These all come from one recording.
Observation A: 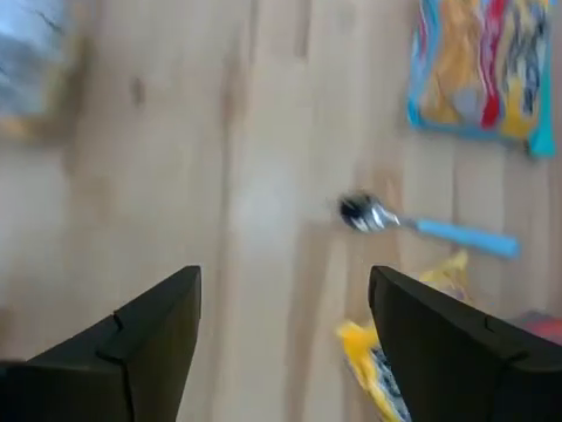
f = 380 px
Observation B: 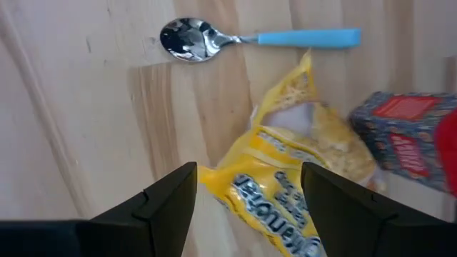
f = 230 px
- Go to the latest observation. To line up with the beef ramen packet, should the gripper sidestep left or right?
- right
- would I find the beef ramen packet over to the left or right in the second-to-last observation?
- right
